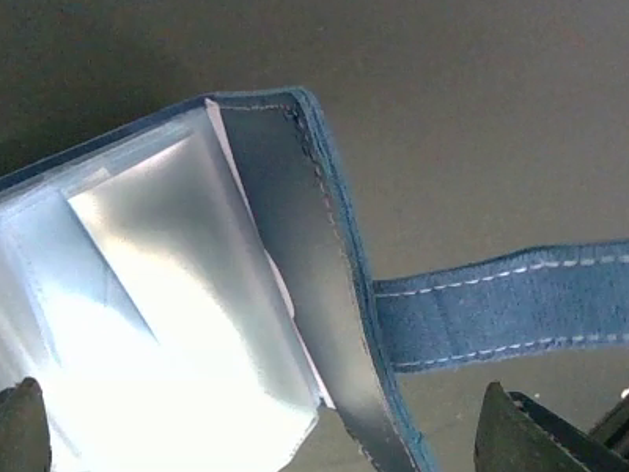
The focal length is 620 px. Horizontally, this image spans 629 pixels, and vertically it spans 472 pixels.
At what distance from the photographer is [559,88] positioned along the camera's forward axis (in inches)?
12.25

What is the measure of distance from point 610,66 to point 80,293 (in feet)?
1.066

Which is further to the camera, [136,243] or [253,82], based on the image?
[253,82]

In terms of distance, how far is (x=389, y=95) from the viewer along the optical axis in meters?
0.228

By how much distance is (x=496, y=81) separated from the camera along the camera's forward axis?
27.5cm

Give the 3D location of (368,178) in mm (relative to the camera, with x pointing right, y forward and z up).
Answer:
(19, 222, 21)

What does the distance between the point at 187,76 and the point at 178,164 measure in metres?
0.046

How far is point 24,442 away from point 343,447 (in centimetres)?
14.5

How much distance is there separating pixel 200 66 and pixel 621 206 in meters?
0.275

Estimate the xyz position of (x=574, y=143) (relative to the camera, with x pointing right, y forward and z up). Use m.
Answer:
(0.131, 0.322, 0.047)

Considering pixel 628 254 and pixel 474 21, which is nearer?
pixel 628 254

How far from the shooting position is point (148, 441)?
138mm

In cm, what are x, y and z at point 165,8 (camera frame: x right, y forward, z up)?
(-4.1, 16.6, 6.3)

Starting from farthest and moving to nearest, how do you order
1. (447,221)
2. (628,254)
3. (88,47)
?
(447,221)
(88,47)
(628,254)

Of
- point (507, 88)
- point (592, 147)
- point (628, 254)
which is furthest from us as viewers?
point (592, 147)

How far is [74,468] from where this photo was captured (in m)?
0.129

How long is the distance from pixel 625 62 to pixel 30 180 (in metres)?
0.342

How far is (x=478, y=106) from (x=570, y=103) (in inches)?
3.14

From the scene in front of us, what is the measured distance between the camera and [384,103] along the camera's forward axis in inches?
8.91

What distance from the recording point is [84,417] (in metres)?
0.129

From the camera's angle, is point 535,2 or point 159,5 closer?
point 159,5

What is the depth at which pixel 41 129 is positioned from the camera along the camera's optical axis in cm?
14.4

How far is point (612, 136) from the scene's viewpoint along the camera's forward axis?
1.149 feet
